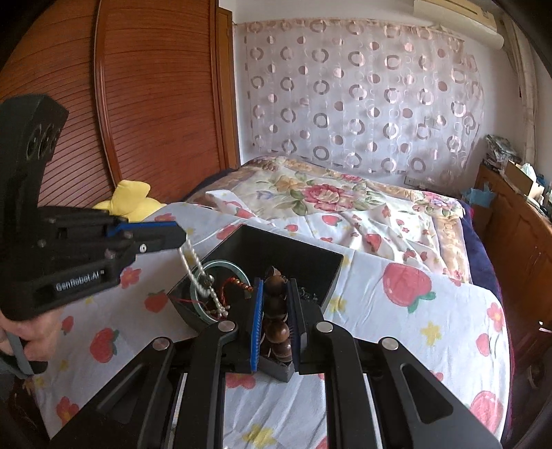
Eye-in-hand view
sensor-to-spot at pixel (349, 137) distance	1.728 meters
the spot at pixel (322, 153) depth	1.926 meters
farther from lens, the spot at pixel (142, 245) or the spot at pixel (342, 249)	the spot at pixel (342, 249)
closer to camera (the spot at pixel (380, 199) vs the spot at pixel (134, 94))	the spot at pixel (134, 94)
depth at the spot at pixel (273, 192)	1.040 meters
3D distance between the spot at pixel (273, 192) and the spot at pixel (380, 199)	0.542 meters
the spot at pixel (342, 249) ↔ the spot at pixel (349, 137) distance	1.745 meters
